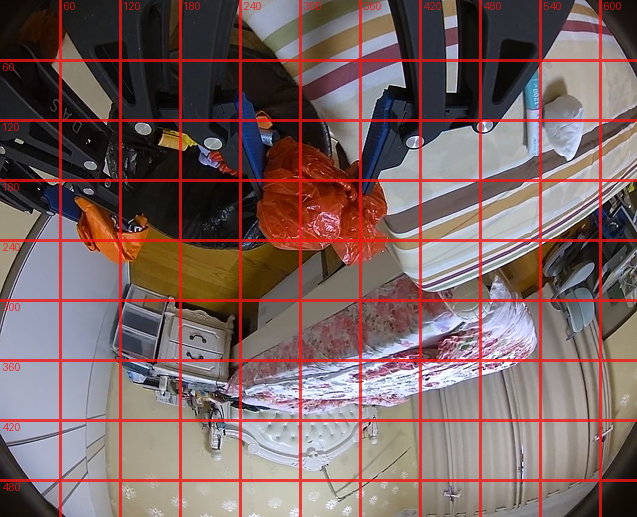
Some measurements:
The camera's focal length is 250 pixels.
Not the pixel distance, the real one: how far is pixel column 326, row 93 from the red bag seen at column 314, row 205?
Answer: Around 8.7 centimetres.
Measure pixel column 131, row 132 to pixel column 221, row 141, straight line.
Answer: Around 26.0 centimetres.
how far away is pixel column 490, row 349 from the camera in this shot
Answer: Around 79.7 centimetres.
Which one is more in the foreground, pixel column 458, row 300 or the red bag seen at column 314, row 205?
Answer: The red bag seen at column 314, row 205.
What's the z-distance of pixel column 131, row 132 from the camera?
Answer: Around 20.9 centimetres.
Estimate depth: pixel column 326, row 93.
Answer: Around 13.2 centimetres.
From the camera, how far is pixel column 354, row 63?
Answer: Around 11.5 centimetres.
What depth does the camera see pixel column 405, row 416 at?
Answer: Around 255.0 centimetres.
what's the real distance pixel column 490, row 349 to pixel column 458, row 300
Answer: Around 65.1 centimetres.
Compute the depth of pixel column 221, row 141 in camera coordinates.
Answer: Around 7.2 centimetres.
